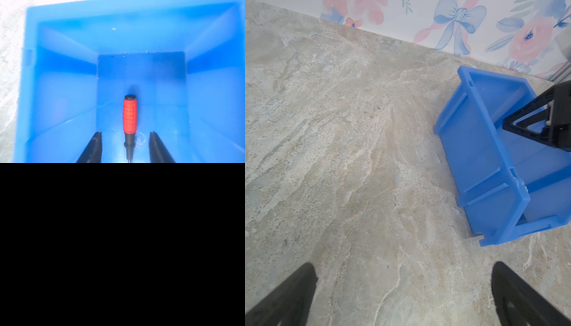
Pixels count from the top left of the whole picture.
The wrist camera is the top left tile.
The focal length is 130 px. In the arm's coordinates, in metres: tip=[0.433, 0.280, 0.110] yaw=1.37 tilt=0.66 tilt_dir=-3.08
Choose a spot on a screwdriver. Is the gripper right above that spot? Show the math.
Screwdriver: at (130, 115)
Going straight down, the gripper lands at: (137, 117)
Gap right in the picture: about -0.008 m
Gap up in the picture: about 0.001 m
Picture right, in the arm's axes = (cos(yaw), sin(yaw)) = (cos(1.37), sin(1.37)) = (0.199, 0.980)
Picture up, in the arm's axes = (-sin(yaw), cos(yaw)) = (-0.980, 0.199)
Move = gap right * picture right + gap up * picture up = -0.008 * (0.199, 0.980) + 0.001 * (-0.980, 0.199) = (-0.003, -0.008) m
New position = tip + move = (0.433, 0.280) + (-0.003, -0.008) = (0.430, 0.272) m
Distance to move = sqrt((-0.003)^2 + (-0.008)^2) = 0.009 m
Lined up (within 0.02 m)? 0.009 < 0.02, so yes
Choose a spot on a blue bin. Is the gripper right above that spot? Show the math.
Blue bin: at (68, 77)
Going straight down, the gripper lands at: (137, 117)
Gap right in the picture: about -0.063 m
Gap up in the picture: about 0.043 m
Picture right, in the arm's axes = (cos(yaw), sin(yaw)) = (cos(1.37), sin(1.37)) = (0.199, 0.980)
Picture up, in the arm's axes = (-sin(yaw), cos(yaw)) = (-0.980, 0.199)
Move = gap right * picture right + gap up * picture up = -0.063 * (0.199, 0.980) + 0.043 * (-0.980, 0.199) = (-0.055, -0.053) m
New position = tip + move = (0.433, 0.280) + (-0.055, -0.053) = (0.378, 0.227) m
Distance to move = sqrt((-0.055)^2 + (-0.053)^2) = 0.076 m
Lined up (within 0.02 m)? 0.076 >= 0.02, so no
